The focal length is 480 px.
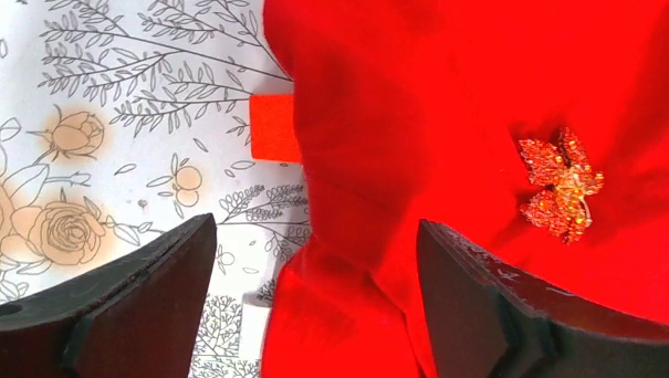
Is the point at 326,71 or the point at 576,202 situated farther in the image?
the point at 576,202

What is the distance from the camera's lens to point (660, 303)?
0.209 m

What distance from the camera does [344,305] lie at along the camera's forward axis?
0.189 metres

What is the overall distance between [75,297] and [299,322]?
0.400 ft

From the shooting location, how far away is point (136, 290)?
0.089 m

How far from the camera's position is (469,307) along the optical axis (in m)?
0.099

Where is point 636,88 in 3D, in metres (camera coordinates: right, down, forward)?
(0.126, -0.042, 0.199)

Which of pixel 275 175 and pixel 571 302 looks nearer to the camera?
pixel 571 302

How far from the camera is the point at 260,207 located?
19.3 centimetres

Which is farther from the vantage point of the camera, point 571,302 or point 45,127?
point 45,127

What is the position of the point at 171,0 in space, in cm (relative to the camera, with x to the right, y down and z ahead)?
(-6.0, -7.0, 17.2)

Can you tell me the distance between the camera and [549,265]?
0.194 metres

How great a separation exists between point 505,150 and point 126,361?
15.2 cm

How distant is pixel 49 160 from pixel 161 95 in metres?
0.050

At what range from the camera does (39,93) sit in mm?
171

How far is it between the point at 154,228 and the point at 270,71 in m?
0.078

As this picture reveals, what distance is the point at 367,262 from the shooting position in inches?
7.01

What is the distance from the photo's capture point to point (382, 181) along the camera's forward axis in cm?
17.3

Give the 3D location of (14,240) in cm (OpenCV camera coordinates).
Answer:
(-12.5, 2.0, 18.1)

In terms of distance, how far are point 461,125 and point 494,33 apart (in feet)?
0.123

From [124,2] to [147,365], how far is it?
0.134 metres

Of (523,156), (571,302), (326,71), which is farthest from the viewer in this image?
(523,156)

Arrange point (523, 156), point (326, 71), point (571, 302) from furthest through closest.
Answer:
point (523, 156), point (326, 71), point (571, 302)
